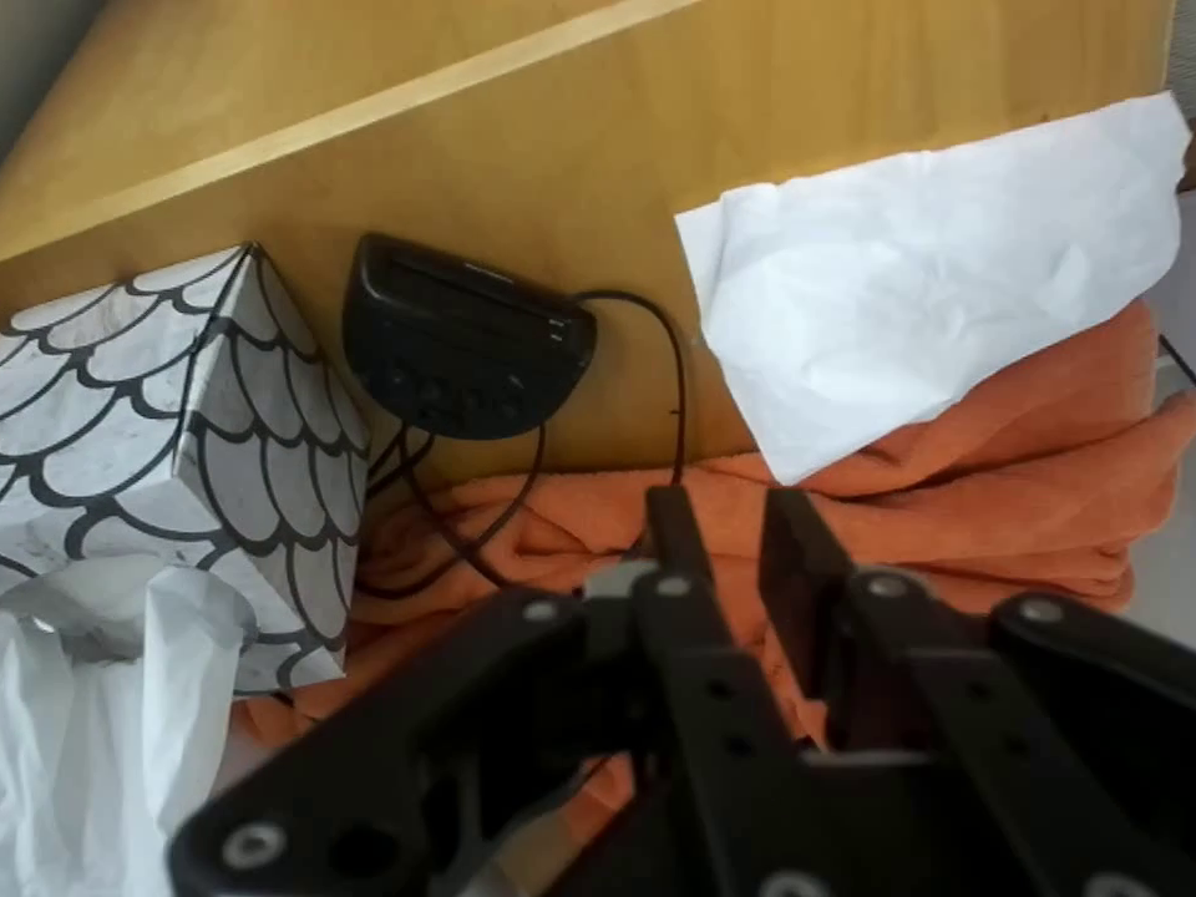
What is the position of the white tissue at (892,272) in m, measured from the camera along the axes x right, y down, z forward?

(0.132, -0.072, 0.363)

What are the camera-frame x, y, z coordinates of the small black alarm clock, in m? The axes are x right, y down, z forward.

(-0.033, -0.041, 0.346)

